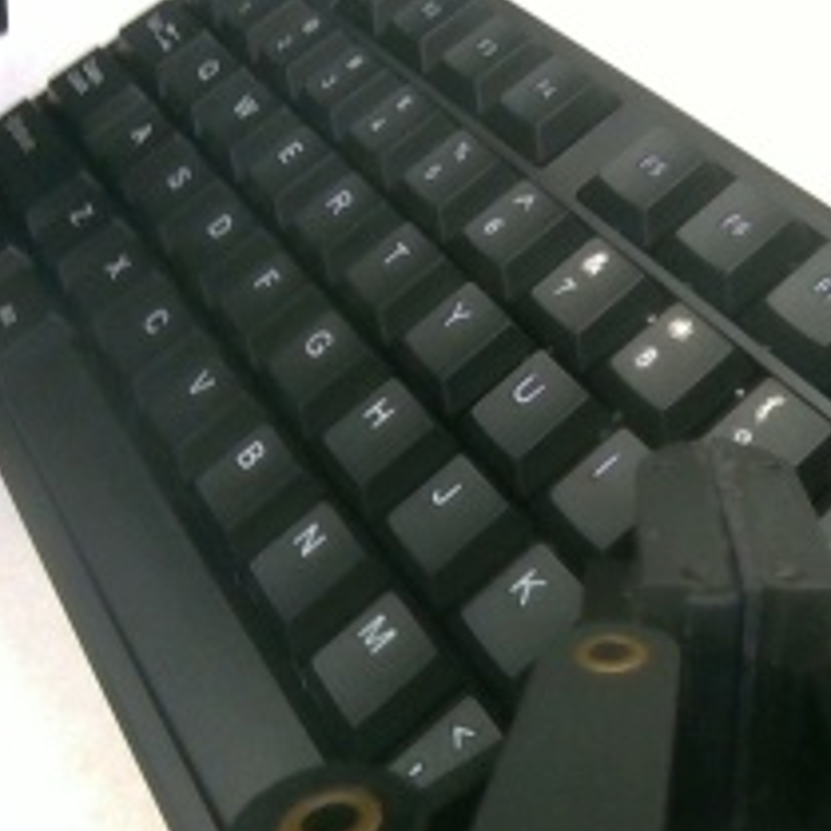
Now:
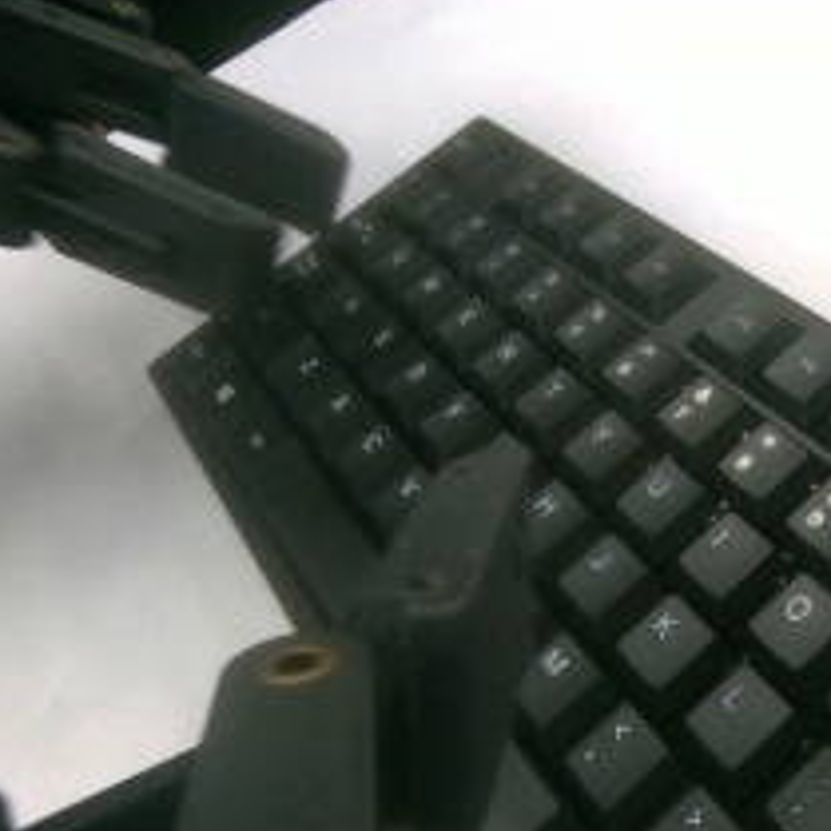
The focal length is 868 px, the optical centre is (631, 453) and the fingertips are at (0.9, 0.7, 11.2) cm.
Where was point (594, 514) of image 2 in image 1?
[442, 428]
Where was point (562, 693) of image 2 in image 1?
[383, 680]
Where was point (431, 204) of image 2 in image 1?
out of view
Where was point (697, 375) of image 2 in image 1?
[589, 236]
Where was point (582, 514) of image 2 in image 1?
[425, 427]
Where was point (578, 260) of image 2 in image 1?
[440, 77]
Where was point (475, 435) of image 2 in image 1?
[291, 312]
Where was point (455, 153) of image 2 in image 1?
out of view
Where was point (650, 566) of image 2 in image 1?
[512, 501]
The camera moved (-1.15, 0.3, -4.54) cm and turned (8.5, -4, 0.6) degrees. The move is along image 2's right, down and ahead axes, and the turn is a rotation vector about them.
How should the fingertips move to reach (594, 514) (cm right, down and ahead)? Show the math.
In image 1: (442, 428)
Lens distortion: small
With the camera's turn undone = (442, 428) rotated by (-8.5, 4, -0.6) degrees = (504, 558)
Parallax in x = 504 - 594 = -90 px
Pixels from centre = 504 - 631 = -127 px
Depth = (focal length * move right - pixels from centre * move ahead) / parallax = (868 * (-1.15) - (-127) * (-4.54)) / (-90) = (-998.2 - 576.58) / (-90) = -1574.78 / (-90) = 17.5 cm
Right of the camera = (x - centre x) * depth / focal length = (594 - 631) * 17.5 / 868 = -0.7 cm
Down from the camera = (y - centre y) * depth / focal length = (514 - 453) * 17.5 / 868 = 1.2 cm
From the fingertips = (right, down, depth) - fingertips = (-0.7, 1.2, 17.5) - (0.9, 0.7, 11.2) = (-1.6, 0.5, 6.3) cm
If I closed now, would that point be between the fingertips? no
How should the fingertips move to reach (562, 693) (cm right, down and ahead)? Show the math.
In image 1: (383, 680)
Lens distortion: small
With the camera's turn undone = (383, 680) rotated by (-8.5, 4, -0.6) degrees = (440, 821)
Parallax in y = 821 - 693 = 128 px
Pixels from centre = 821 - 453 = 368 px
Depth = (focal length * move down - pixels from centre * move ahead) / parallax = (868 * 0.3 - 368 * (-4.54)) / 128 = (260.4 - (-1670.72)) / 128 = 1931.12 / 128 = 15.1 cm
Right of the camera = (x - centre x) * depth / focal length = (562 - 631) * 15.1 / 868 = -1.2 cm
Down from the camera = (y - centre y) * depth / focal length = (693 - 453) * 15.1 / 868 = 4.2 cm
From the fingertips = (right, down, depth) - fingertips = (-1.2, 4.2, 15.1) - (0.9, 0.7, 11.2) = (-2.1, 3.5, 3.9) cm
If I closed now, would that point be between the fingertips? no
